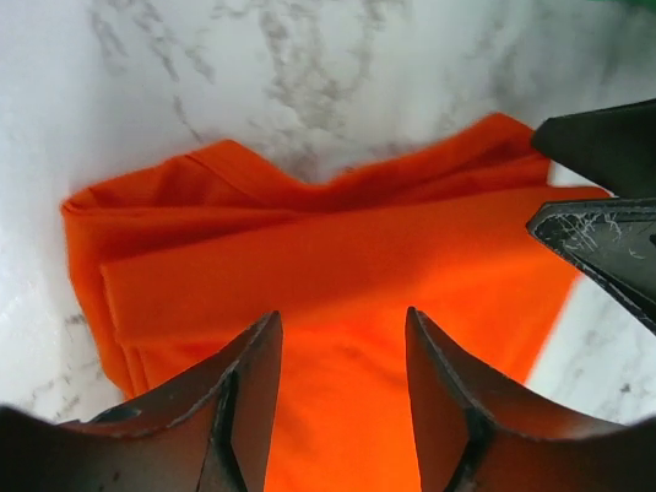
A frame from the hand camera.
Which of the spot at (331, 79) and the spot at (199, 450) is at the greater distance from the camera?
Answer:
spot at (331, 79)
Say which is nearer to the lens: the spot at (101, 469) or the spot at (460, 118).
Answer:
spot at (101, 469)
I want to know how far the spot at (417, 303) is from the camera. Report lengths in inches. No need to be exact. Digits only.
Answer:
8
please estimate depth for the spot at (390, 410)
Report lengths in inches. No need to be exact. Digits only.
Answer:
9
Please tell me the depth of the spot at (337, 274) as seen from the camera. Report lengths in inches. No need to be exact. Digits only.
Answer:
7
